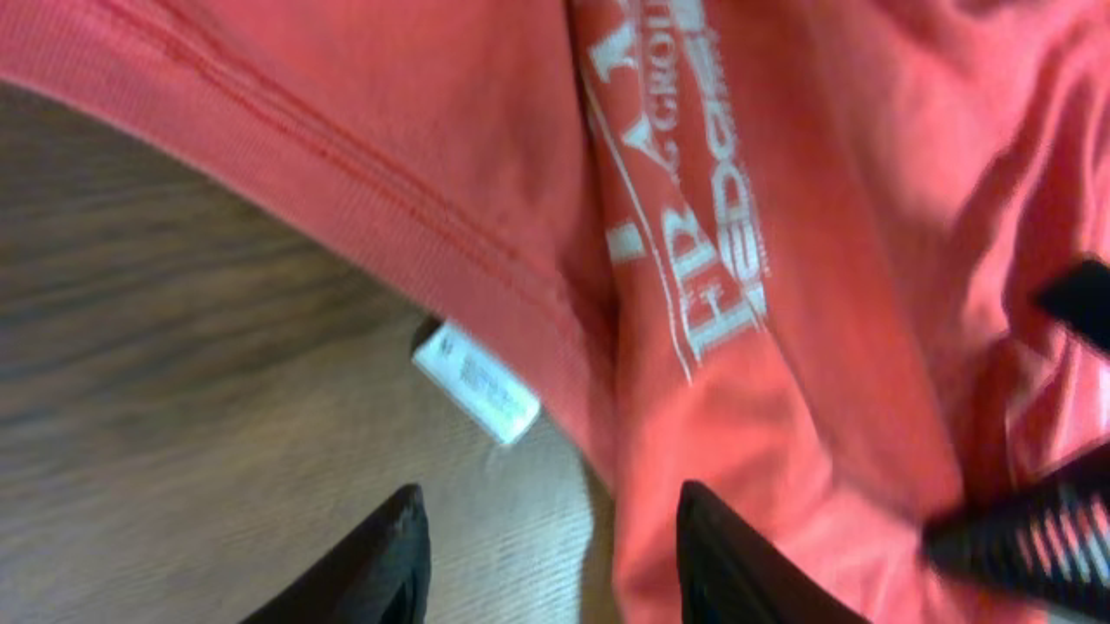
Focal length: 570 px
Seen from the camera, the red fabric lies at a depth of 195 millimetres.
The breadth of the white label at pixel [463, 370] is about 14 millimetres.
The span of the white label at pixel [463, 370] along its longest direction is 34 millimetres.
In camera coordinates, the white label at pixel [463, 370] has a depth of 135 millimetres.
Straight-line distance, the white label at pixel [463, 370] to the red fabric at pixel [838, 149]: 152 millimetres.
